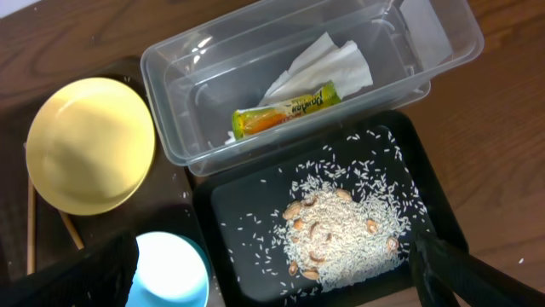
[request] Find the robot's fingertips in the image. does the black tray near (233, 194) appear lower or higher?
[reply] Higher
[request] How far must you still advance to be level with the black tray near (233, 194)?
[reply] Approx. 0.229 m
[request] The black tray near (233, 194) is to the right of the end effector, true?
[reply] No
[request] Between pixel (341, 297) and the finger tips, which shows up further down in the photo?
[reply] Pixel (341, 297)
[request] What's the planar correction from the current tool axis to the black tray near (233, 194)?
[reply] Left by 0.048 m and down by 0.126 m
